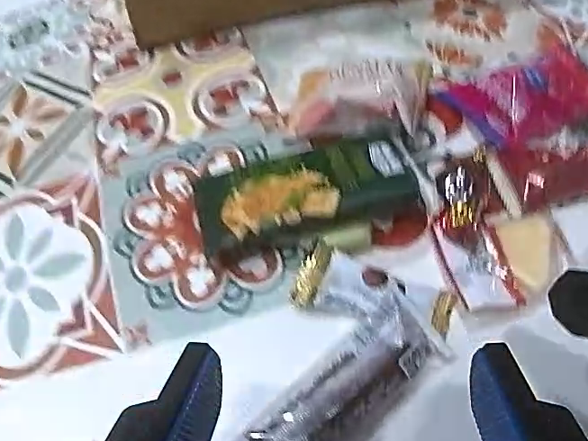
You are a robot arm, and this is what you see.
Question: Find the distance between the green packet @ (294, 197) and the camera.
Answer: The green packet @ (294, 197) sits about 208 mm away.

